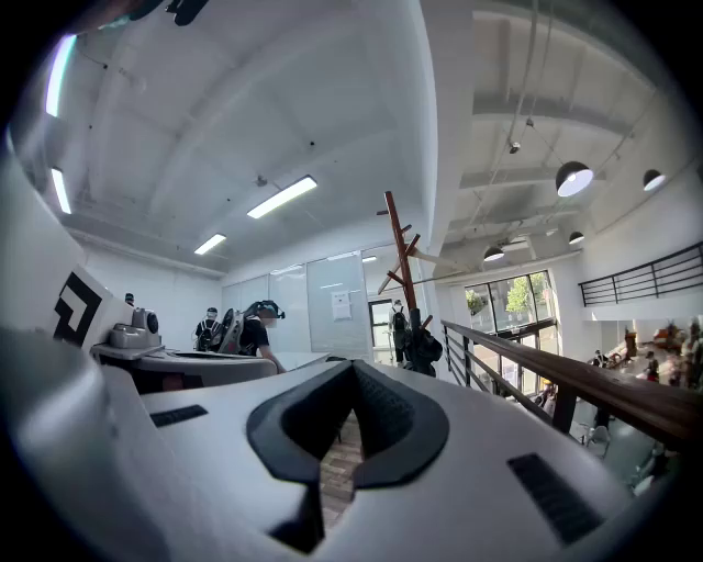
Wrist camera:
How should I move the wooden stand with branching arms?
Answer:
Hold its main post and keep it upright.
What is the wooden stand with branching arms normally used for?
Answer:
It is normally used for hanging coats, bags and other items.
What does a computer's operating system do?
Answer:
It manages the computer's hardware and lets other programs run.
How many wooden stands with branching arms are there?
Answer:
Just one.
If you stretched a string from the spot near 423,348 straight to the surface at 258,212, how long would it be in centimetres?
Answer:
267 cm
